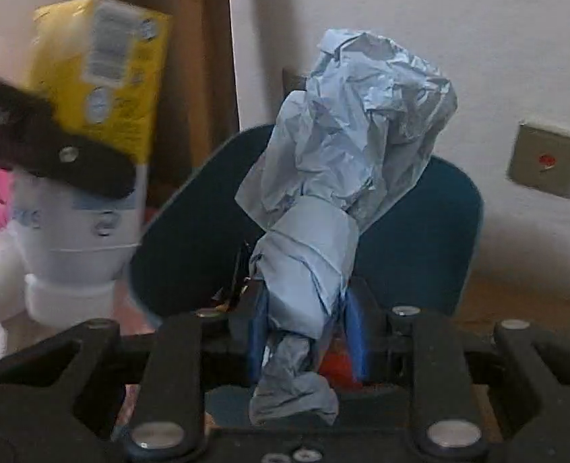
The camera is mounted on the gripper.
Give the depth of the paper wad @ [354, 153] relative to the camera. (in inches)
The paper wad @ [354, 153] sits about 6 in away.
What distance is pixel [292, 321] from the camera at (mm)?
Depth: 125 mm.
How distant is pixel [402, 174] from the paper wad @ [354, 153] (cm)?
I get 2 cm.
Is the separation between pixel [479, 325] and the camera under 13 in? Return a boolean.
false
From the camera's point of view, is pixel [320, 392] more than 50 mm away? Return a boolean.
true
